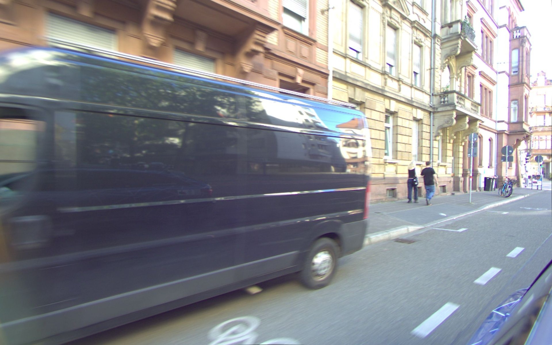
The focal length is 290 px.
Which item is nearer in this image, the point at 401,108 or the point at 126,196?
the point at 126,196

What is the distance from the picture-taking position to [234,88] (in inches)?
112

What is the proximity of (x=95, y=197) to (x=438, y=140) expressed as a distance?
1704 centimetres

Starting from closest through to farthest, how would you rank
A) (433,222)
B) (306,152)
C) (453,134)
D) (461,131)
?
(306,152)
(433,222)
(453,134)
(461,131)

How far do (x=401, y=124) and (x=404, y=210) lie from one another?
4.99 metres

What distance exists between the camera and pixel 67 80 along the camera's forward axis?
1977 millimetres

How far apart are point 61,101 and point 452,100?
56.0ft

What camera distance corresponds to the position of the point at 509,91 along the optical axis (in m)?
24.6

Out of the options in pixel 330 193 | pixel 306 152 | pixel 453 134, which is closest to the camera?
pixel 306 152

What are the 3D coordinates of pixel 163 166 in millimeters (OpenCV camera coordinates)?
(-913, -19, 2390)

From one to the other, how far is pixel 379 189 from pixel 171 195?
10865 mm

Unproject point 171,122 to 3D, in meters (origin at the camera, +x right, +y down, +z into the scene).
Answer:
(-0.86, -0.38, 2.43)

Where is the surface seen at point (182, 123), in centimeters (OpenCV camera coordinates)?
(-79, -39, 251)

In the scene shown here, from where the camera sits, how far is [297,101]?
3.42m

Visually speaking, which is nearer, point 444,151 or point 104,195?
point 104,195

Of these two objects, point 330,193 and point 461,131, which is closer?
point 330,193

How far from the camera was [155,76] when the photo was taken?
7.79 feet

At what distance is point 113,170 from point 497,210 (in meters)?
13.7

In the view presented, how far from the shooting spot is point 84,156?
204 centimetres

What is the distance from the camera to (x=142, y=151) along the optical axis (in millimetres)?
2281

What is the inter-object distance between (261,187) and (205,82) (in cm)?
115

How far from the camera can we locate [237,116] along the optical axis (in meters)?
2.85

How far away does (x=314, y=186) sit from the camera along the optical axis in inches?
139
